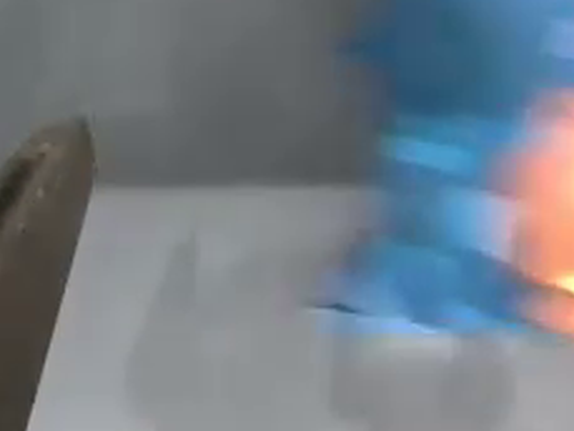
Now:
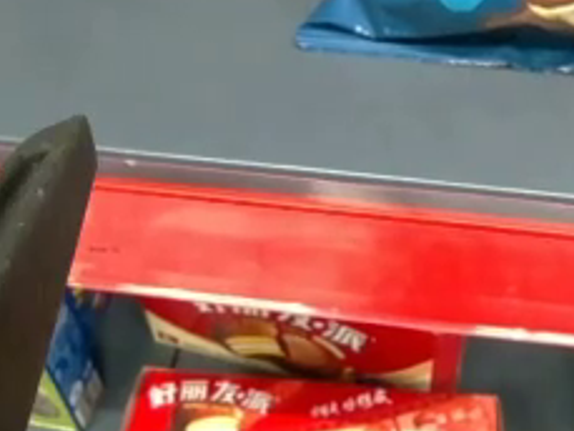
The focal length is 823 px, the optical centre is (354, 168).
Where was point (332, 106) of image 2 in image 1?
[369, 409]
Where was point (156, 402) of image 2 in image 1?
out of view
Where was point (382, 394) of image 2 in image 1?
out of view
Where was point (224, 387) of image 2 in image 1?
out of view
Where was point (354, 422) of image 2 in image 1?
out of view
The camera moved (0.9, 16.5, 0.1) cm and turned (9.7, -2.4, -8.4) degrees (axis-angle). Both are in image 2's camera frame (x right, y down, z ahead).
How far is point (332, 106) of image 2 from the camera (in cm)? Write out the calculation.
In image 1: (369, 409)
Lens distortion: small
Corrected for the turn = (369, 409) rotated by (-9.7, 2.4, 8.4) degrees = (357, 572)
Disparity in y = 572 − 106 = 466 px
Pixels from centre = 572 − 168 = 404 px
Depth = (focal length × move down − pixels from centre × move ahead) ÷ disparity = (823 × 16.5 − 404 × 0.1) ÷ 466 = (13579.5 − 40.4) ÷ 466 = 13539.1 ÷ 466 = 29.1 cm
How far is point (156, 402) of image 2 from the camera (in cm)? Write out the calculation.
In image 1: out of view, so can't triangulate
Estimated depth ≈ 55.8 cm
